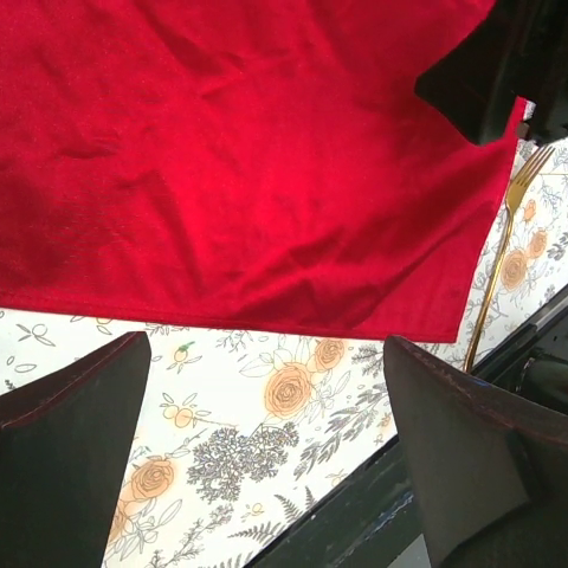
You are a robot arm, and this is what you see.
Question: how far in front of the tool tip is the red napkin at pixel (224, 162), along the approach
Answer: ~14.4 cm

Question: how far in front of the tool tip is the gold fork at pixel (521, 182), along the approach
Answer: ~25.4 cm

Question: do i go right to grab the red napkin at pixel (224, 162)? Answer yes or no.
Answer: no

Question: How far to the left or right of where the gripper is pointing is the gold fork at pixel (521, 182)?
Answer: right: 22.5 cm

